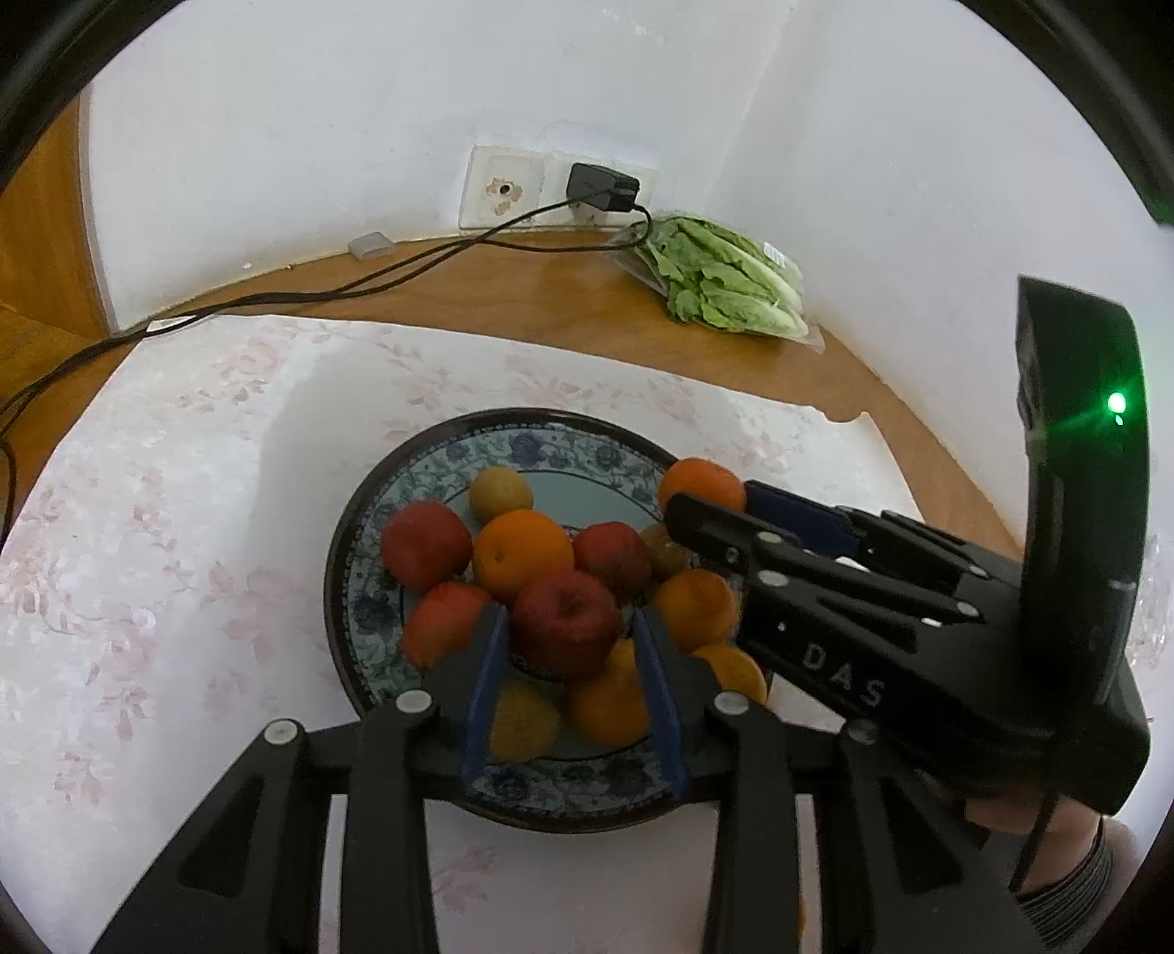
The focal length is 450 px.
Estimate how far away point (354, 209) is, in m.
0.292
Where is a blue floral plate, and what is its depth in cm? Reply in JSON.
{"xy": [441, 470], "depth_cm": 18.5}
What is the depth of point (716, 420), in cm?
28.5
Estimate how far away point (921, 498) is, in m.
0.342
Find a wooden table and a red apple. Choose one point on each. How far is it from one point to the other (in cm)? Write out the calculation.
Wooden table: at (588, 294), depth ≈ 35.9 cm
Red apple: at (566, 624), depth ≈ 10.8 cm
Gap in the image plane ≈ 20.9 cm
Depth gap = 35.9 - 10.8 = 25.1 cm
Distance = sqrt(gap in the image plane^2 + depth gap^2) = sqrt(20.9^2 + 25.1^2) = 32.7 cm
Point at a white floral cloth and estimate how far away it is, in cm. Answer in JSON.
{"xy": [184, 514], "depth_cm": 14.3}
